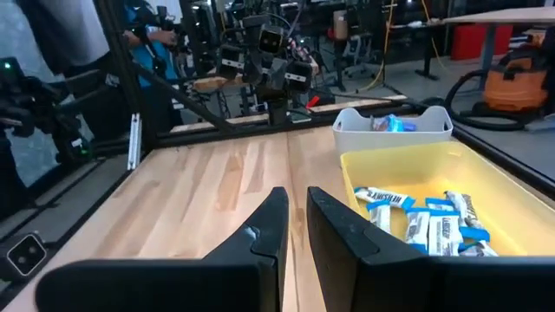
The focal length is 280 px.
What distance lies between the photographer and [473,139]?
52.7 centimetres

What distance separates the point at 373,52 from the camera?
4.180 meters

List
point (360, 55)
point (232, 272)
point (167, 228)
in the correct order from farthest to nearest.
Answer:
point (360, 55) > point (167, 228) > point (232, 272)

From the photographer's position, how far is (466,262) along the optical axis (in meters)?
0.035

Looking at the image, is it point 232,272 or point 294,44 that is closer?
point 232,272

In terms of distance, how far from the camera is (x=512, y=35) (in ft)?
10.623

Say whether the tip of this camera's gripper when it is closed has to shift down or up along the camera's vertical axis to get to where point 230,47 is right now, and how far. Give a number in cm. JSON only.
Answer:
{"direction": "up", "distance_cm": 22.4}

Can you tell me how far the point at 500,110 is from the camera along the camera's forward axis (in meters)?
2.543

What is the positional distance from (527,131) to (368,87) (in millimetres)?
1859

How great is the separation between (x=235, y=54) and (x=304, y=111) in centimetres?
30.0

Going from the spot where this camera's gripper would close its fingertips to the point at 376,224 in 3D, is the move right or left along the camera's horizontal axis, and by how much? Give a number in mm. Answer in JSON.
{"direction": "right", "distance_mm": 118}

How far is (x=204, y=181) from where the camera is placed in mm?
573

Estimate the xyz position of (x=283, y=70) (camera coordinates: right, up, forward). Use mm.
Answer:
(16, 162, 546)

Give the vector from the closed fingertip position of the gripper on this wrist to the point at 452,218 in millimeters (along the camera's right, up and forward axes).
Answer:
(209, -61, 238)

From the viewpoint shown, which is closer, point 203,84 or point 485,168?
point 485,168

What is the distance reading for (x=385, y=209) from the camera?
37.7cm

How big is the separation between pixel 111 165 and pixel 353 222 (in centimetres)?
79.4

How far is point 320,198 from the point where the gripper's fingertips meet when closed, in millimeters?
16

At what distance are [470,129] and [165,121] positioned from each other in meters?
2.621

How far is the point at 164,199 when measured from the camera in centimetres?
53.1

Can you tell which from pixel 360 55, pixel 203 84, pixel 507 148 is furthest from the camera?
pixel 360 55

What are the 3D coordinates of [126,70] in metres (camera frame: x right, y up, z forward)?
(-0.368, 0.208, 0.696)

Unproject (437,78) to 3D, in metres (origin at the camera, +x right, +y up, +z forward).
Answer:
(2.145, 1.007, 3.709)

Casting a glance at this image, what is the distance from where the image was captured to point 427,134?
1.439 feet

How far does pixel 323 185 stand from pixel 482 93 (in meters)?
2.990

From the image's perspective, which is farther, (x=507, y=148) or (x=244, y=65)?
(x=507, y=148)

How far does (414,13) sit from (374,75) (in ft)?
3.193
